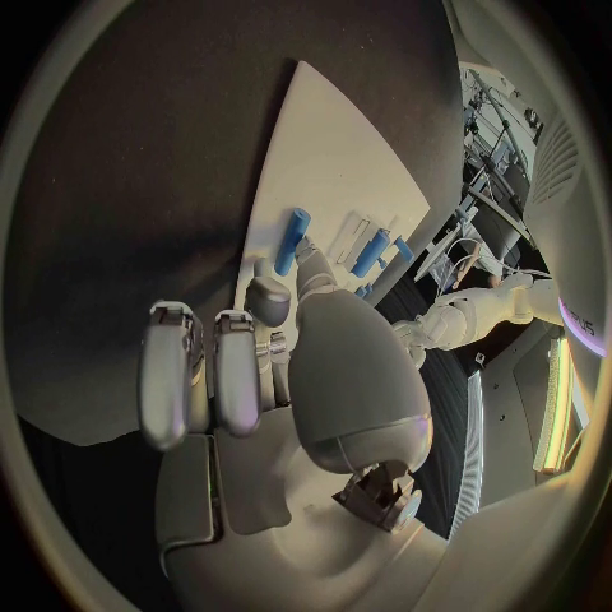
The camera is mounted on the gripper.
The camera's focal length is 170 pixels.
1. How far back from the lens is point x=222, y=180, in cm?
8.4 centimeters
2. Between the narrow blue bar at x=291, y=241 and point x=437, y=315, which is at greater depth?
Point x=437, y=315
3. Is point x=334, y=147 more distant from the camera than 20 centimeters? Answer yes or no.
No
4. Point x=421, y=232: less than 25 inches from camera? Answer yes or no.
Yes
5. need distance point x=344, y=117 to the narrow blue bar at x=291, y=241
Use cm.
8.4 centimeters
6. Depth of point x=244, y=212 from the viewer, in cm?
10.8 centimeters
